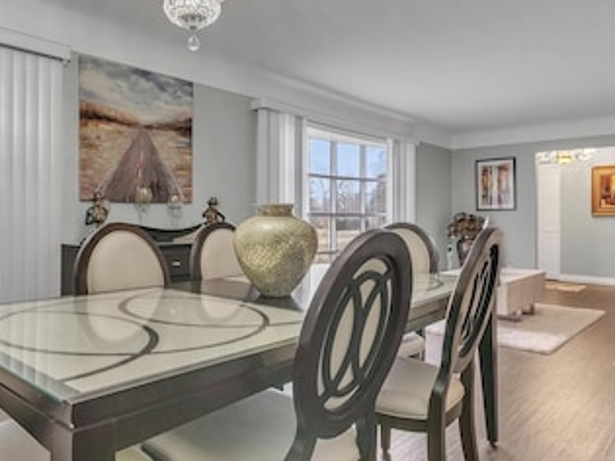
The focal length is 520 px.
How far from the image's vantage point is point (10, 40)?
9.11 feet

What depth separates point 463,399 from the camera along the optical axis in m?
1.87

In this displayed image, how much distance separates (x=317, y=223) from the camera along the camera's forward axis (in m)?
5.79

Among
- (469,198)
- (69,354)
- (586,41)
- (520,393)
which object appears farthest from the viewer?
(469,198)

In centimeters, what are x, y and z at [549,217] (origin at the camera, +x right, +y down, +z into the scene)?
(368, -21, 858)

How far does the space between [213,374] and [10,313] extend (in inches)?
30.9

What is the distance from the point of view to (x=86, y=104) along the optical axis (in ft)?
10.7

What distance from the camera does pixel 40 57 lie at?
2963 millimetres

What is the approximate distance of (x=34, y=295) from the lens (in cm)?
301

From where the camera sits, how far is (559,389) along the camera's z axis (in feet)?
10.4

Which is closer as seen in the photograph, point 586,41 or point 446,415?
point 446,415

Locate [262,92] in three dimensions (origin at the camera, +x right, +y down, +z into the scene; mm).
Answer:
(-437, -1261, 4673)

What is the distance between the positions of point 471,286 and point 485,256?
0.11 m

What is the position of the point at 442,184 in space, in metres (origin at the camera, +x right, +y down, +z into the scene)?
(2.03, -0.72, 8.37)

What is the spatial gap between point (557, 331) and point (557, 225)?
4.46 m

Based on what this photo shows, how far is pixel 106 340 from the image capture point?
116 cm

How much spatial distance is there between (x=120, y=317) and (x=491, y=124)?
7.07m

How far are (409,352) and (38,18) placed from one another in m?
3.14

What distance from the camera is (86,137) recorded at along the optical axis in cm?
326

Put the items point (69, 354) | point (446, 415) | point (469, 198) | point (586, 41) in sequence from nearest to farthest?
point (69, 354) → point (446, 415) → point (586, 41) → point (469, 198)

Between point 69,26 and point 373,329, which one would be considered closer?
point 373,329

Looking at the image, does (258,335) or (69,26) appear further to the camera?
(69,26)

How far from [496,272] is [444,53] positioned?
2891mm
